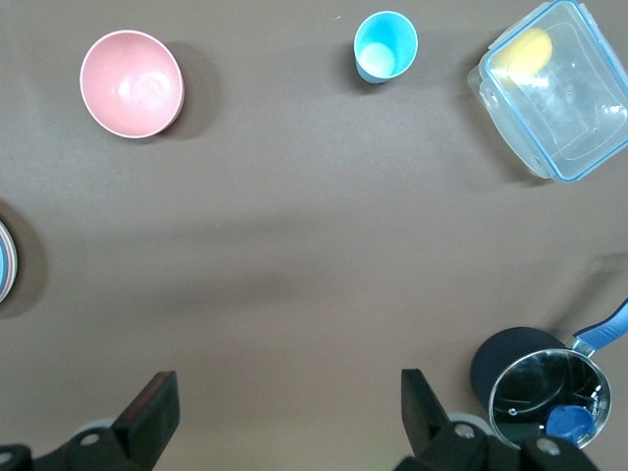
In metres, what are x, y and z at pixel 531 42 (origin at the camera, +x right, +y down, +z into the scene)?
(0.275, -0.249, 0.482)

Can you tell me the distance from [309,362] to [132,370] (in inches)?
11.58

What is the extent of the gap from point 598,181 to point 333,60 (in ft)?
1.404

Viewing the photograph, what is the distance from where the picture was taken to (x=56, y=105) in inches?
21.83

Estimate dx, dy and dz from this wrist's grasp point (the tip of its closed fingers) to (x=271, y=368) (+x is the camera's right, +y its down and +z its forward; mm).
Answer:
(-63, 155, 455)

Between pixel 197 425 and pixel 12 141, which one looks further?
pixel 197 425

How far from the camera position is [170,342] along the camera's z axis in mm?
615

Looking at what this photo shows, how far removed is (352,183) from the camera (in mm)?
565

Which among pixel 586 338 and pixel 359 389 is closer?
pixel 586 338

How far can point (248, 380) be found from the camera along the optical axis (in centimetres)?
62.4

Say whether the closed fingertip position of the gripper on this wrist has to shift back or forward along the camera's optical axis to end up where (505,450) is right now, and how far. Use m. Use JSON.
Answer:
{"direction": "back", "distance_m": 0.061}

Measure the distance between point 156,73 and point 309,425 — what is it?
0.599 m

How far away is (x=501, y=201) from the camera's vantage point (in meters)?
0.565

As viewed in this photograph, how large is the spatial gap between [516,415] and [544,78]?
477 mm

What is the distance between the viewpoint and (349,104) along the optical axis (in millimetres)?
546

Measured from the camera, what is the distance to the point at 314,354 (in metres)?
0.613

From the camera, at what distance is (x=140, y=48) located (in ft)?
1.678

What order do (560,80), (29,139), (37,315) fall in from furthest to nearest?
1. (37,315)
2. (29,139)
3. (560,80)

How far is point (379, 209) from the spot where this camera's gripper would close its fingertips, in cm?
43.2

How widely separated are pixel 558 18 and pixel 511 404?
0.532 meters

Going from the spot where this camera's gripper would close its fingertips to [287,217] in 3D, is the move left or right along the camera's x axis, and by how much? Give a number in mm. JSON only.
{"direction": "left", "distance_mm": 34}

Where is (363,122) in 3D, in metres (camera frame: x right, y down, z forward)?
(0.068, -0.167, 0.550)

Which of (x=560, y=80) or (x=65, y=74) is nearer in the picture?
(x=560, y=80)

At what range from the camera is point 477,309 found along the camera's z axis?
1.953 feet

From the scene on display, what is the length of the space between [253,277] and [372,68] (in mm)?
353

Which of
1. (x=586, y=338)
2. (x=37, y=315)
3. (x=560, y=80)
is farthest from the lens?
(x=37, y=315)

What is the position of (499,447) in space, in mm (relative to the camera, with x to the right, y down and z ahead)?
(51, 58, 104)
